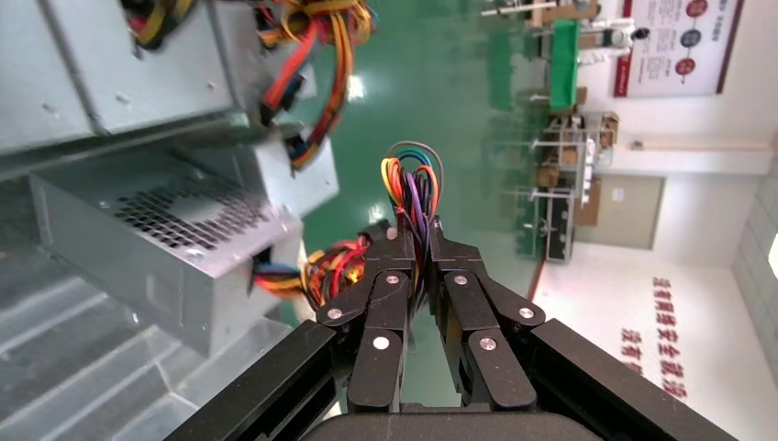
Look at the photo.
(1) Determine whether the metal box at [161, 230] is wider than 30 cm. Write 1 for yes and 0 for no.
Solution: 0
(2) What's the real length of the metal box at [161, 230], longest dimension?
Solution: 16.6 cm.
